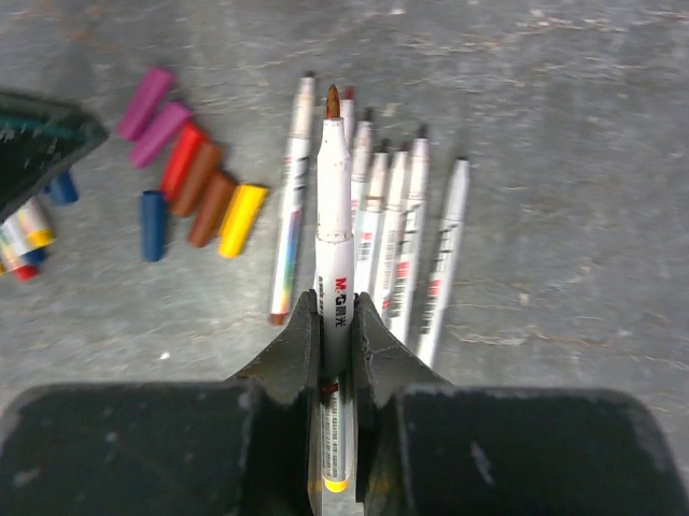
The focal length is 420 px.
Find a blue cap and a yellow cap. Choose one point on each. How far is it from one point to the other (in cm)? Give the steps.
Blue cap: at (154, 206), depth ≈ 21.4 cm
Yellow cap: at (248, 199), depth ≈ 21.5 cm
Gap across the image ≈ 4.8 cm
Depth gap = 21.5 - 21.4 = 0.1 cm
Distance = sqrt(gap across the image^2 + depth gap^2) = sqrt(4.8^2 + 0.1^2) = 4.8 cm
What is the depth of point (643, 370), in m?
0.22
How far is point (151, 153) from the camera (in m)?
0.22
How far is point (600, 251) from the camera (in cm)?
20.8
